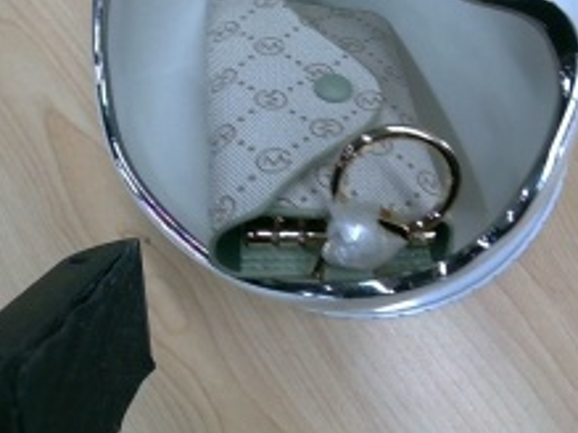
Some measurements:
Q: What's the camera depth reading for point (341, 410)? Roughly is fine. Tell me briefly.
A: Close to 22 cm.
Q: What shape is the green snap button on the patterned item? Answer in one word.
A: Round
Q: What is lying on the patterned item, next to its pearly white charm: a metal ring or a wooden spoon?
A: A metal ring
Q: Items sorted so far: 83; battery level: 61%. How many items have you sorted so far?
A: 83 items
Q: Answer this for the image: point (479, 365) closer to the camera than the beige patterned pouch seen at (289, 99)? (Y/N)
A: N
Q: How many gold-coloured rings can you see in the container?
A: One
